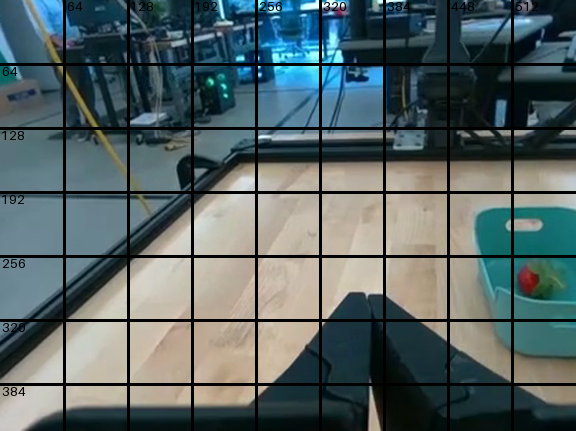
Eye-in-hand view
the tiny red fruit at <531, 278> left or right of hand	right
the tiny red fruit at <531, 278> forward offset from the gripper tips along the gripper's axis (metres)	0.26
